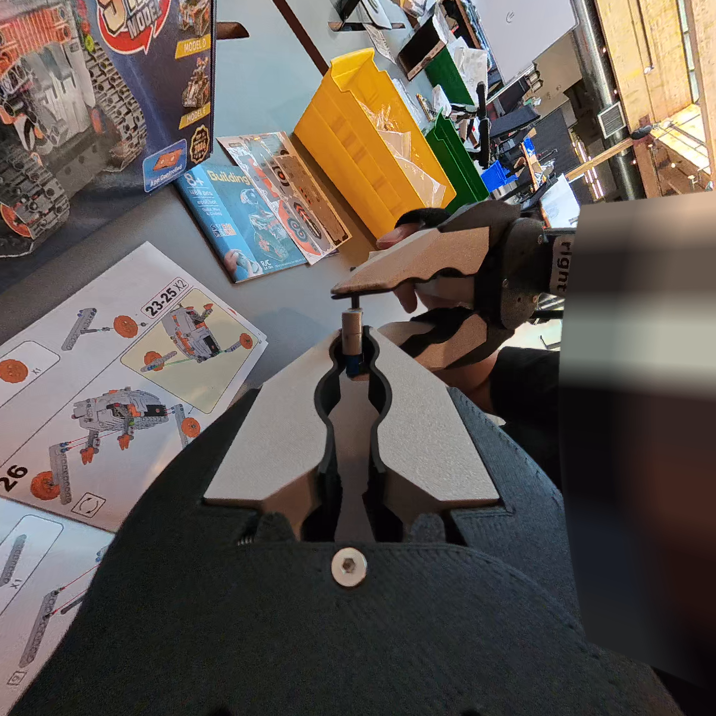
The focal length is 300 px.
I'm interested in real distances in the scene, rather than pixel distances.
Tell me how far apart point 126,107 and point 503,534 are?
276mm

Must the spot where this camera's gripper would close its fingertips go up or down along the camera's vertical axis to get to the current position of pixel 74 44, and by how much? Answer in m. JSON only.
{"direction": "up", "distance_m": 0.132}

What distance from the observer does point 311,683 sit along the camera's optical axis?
0.128 feet

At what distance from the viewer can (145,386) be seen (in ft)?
0.70

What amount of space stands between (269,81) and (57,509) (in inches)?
21.94

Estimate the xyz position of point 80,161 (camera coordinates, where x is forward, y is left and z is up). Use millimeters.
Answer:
(169, 156, 110)

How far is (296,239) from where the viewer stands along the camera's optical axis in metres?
0.37

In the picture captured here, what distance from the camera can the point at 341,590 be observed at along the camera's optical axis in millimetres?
48

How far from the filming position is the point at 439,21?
99.8cm

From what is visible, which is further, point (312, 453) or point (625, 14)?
point (625, 14)

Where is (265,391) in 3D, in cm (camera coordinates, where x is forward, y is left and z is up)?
(9.5, 2.9, -1.0)

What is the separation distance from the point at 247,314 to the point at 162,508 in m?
0.25

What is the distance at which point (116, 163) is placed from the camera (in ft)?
0.63

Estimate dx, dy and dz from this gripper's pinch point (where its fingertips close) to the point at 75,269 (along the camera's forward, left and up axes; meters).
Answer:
(0.054, 0.193, 0.047)

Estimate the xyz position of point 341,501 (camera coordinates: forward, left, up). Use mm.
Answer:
(308, 17, -147)

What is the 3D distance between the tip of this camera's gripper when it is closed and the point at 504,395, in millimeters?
350

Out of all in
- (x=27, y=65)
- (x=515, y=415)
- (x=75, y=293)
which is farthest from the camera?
(x=515, y=415)

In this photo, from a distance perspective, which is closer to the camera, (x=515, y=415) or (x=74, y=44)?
(x=74, y=44)

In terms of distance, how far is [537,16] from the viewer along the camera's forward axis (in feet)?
8.28

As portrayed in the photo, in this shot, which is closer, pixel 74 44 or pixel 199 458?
pixel 199 458

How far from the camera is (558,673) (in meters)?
0.04

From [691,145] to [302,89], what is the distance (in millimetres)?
7710

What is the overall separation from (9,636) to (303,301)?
1.004ft

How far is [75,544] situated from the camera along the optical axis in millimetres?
162

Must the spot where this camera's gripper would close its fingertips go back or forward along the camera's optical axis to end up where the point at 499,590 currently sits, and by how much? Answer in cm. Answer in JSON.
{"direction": "back", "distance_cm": 10.6}

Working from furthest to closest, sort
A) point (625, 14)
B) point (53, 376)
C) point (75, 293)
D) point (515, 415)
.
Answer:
point (625, 14) > point (515, 415) > point (75, 293) > point (53, 376)

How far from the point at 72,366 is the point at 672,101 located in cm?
809.3
